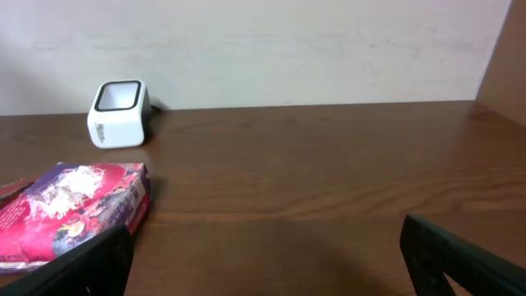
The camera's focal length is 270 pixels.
Operator: Moving sideways, through which edge could the scanner near (x=117, y=113) leave the frame only after the longer trip: left or right?
A) left
B) right
Robot: B
Operator: Which direction in the camera image, right or left, would you advise sending the gripper so it ends up nearer the packet near (x=75, y=201)?
A) left
B) right
Robot: A
Operator: To get the packet near (x=75, y=201) out of the picture by the shortest sideways route, do I slide it left or right?
A) left
B) right
Robot: A
Operator: From the camera's view, does the scanner near (x=117, y=113) add to the count of things on the gripper's left side?
A) yes
B) no
Robot: A
